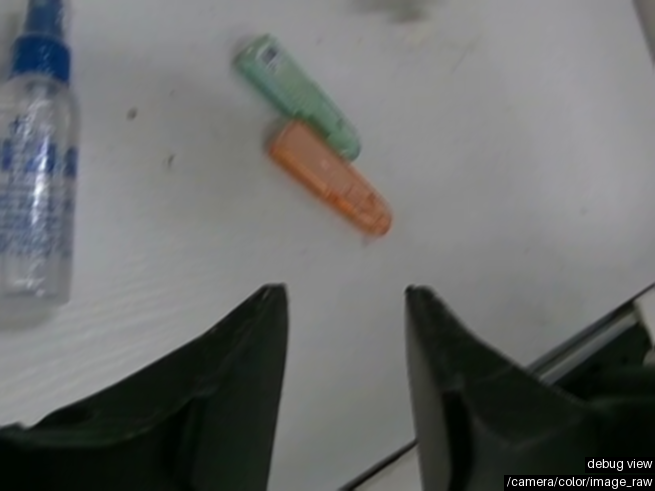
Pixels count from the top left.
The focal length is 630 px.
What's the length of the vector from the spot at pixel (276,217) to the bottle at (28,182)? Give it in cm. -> Measured in 3D, the distance from the spot at pixel (276,217) to the bottle at (28,182) is 12.5 centimeters.
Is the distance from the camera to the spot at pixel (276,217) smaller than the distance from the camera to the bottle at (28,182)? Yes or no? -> No
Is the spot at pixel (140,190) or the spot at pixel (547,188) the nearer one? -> When the spot at pixel (140,190) and the spot at pixel (547,188) are compared by distance to the camera, the closer is the spot at pixel (140,190).
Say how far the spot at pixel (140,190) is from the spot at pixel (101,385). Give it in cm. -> The distance from the spot at pixel (140,190) to the spot at pixel (101,385) is 8.8 centimeters.
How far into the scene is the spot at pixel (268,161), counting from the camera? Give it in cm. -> In this image, the depth of the spot at pixel (268,161) is roughly 33.6 centimeters.
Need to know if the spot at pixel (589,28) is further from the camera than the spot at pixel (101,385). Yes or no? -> Yes
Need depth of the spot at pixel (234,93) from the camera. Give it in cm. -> The range from the camera to the spot at pixel (234,93) is 33.2 centimeters.
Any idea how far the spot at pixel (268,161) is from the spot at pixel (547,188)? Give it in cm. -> In the real scene, the spot at pixel (268,161) and the spot at pixel (547,188) are separated by 24.8 centimeters, point to point.
